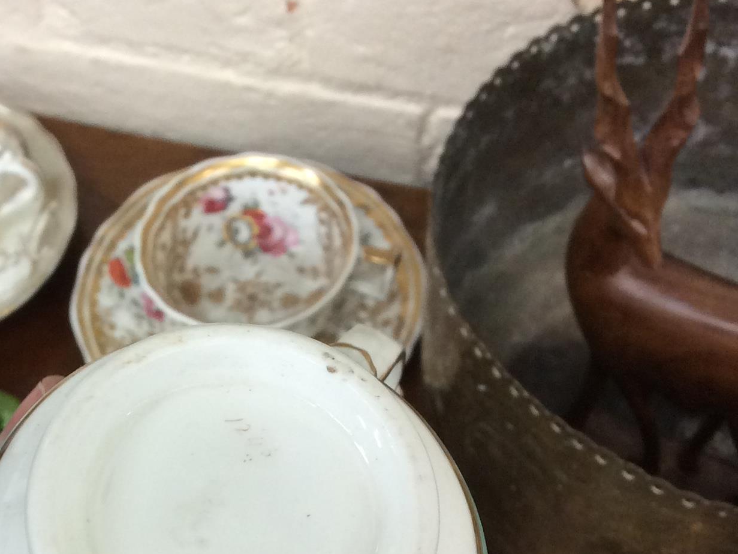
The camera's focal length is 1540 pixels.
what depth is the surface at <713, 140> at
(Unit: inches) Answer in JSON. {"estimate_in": 23.0}
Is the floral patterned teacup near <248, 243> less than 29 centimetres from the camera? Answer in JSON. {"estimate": false}
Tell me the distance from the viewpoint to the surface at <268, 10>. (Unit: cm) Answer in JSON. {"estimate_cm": 64.0}
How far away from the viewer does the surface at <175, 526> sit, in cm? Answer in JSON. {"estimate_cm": 37.8}
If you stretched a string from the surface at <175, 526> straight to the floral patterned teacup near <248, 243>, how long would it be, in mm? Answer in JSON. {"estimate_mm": 296}
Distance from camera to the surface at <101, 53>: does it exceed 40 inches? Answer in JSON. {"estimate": false}
